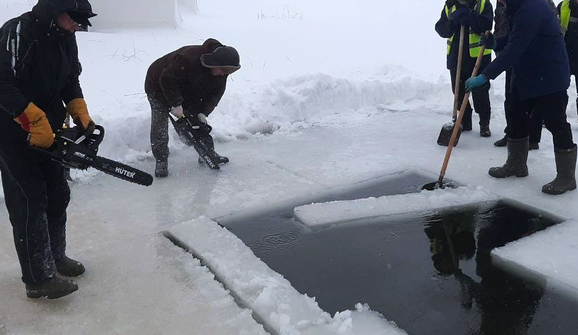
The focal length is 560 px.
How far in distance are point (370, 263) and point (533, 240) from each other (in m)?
1.17

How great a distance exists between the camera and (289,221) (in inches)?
165

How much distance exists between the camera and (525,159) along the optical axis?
497cm

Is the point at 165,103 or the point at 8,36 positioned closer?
the point at 8,36

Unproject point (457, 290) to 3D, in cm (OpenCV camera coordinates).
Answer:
(96, 70, 319)

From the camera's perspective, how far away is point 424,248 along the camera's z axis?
373 centimetres

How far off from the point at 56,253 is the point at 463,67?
14.9ft

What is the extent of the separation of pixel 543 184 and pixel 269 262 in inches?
105

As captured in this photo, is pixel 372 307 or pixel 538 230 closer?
pixel 372 307

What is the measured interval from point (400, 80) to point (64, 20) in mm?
5792

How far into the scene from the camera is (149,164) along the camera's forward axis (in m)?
5.46

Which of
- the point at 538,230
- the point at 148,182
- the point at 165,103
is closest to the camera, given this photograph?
the point at 148,182

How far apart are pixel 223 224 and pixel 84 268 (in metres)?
1.06

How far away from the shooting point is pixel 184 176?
204 inches

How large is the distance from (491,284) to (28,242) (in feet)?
8.64

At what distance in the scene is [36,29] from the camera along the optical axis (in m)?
2.83

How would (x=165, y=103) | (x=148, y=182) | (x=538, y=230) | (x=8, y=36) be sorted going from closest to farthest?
1. (x=8, y=36)
2. (x=148, y=182)
3. (x=538, y=230)
4. (x=165, y=103)

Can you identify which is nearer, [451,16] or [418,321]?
[418,321]

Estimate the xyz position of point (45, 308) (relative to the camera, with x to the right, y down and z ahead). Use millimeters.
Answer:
(-1343, 773, 3080)

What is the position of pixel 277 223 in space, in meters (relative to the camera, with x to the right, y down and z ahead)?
(-0.08, 0.42, 4.17)

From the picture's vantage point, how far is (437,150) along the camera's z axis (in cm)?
581

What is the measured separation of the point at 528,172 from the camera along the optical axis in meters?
5.11

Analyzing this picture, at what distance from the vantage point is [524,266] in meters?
3.42
